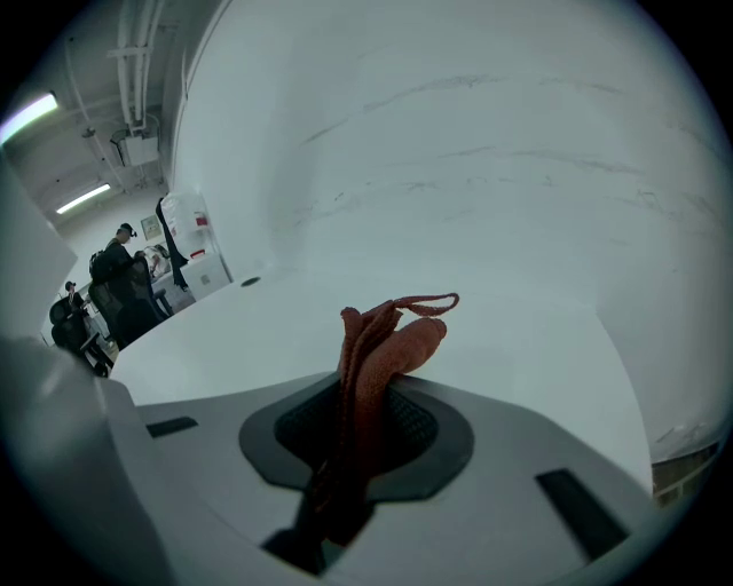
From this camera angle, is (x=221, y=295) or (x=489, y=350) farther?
(x=221, y=295)

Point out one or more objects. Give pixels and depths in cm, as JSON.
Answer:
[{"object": "cloth", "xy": [375, 342], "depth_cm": 10.0}]

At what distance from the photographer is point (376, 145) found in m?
0.229

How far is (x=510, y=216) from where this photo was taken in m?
0.179

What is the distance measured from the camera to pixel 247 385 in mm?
161

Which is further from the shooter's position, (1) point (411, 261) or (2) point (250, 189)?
(2) point (250, 189)

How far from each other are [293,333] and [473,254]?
286 mm

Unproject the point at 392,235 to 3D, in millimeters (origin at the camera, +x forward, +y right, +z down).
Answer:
(288, 45, -91)

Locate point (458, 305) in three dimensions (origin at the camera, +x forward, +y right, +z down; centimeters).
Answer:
(22.8, 13.1, 2.4)

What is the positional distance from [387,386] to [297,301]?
10.96 inches

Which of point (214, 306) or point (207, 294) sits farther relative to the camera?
point (207, 294)

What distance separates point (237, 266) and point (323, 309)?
879mm

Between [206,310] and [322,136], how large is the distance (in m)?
0.496

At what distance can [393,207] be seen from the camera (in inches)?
10.43

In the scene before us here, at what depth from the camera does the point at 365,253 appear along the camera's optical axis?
33.6 cm

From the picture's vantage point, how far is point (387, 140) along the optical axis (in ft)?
0.709

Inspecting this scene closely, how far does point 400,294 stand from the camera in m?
0.278

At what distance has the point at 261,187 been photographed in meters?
0.424
